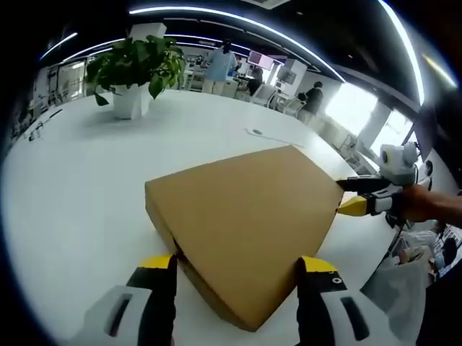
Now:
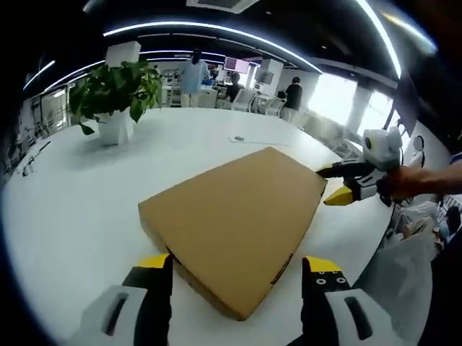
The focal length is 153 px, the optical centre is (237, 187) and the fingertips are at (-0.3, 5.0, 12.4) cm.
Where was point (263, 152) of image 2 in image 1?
[283, 149]
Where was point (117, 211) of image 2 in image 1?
[122, 189]
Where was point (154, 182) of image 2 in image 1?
[165, 163]
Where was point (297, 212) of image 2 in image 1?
[312, 217]
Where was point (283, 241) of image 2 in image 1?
[296, 246]
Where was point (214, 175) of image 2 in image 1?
[229, 165]
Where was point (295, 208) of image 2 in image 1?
[311, 213]
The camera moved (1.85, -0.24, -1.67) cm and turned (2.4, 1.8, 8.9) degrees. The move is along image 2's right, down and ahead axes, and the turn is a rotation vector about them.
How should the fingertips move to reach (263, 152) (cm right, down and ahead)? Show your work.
Match in image 1: (283, 149)
Lens distortion: small
Corrected for the turn = (283, 149) rotated by (-2.4, -1.8, -8.9) degrees = (272, 150)
Parallax in x = 272 - 263 = 9 px, too small to triangulate
Depth by eye ≈ 30.7 cm
Right of the camera ≈ 5.4 cm
Down from the camera ≈ -7.2 cm
From the fingertips = (right, down, depth) - fingertips = (5.4, -7.2, 30.7) - (-0.3, 5.0, 12.4) = (5.7, -12.2, 18.3) cm
Would closing now pinch that exact spot? no
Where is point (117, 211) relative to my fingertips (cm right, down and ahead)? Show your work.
Match in image 1: (122, 189)
Lens distortion: too large to triangulate
Depth by eye ≈ 22.0 cm
Right of the camera ≈ -22.9 cm
Down from the camera ≈ 4.6 cm
From the fingertips = (right, down, depth) - fingertips = (-22.9, 4.6, 22.0) - (-0.3, 5.0, 12.4) = (-22.6, -0.4, 9.6) cm
Would closing now pinch that exact spot? no
